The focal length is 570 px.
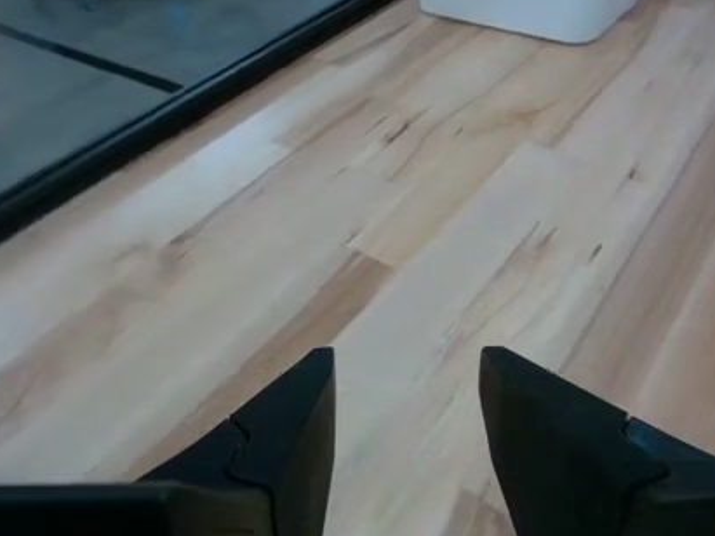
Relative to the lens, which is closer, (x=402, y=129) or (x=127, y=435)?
(x=127, y=435)

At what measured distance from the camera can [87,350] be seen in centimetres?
29.3

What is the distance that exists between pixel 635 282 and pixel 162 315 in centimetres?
25.2

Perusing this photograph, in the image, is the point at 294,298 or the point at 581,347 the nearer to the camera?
the point at 581,347

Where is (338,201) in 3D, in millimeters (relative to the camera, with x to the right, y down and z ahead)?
(-12, -43, 362)

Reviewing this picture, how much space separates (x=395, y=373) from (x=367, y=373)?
0.01m

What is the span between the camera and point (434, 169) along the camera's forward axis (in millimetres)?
377

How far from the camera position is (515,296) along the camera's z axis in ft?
0.96

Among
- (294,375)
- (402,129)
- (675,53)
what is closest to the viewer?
(294,375)

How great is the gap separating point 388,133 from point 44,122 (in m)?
2.24

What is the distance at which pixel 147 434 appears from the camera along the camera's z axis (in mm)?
256

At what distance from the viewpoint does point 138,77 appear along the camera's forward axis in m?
2.41

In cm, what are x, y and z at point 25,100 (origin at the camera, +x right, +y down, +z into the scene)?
(-140.3, -70.8, 236.8)

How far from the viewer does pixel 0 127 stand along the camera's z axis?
7.280 feet

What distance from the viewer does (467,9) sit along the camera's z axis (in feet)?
1.70

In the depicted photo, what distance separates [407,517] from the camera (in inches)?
8.63

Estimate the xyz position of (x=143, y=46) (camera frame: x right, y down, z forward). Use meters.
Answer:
(-0.997, -1.032, 2.623)

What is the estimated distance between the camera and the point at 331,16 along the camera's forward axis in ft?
1.75

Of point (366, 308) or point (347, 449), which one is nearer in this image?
point (347, 449)

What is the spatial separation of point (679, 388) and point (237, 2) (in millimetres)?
3092

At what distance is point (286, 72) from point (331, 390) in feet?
1.47

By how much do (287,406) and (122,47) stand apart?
9.782ft

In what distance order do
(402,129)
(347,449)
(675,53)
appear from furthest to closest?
(675,53) > (402,129) > (347,449)
